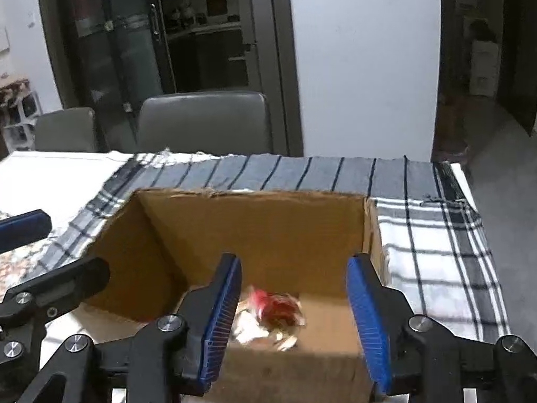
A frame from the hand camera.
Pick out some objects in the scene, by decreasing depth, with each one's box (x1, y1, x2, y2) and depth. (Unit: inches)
- gray chair: [34, 107, 99, 152], 32.2 in
- gray chair: [137, 90, 272, 155], 28.3 in
- wrapped candy: [231, 287, 306, 351], 11.8 in

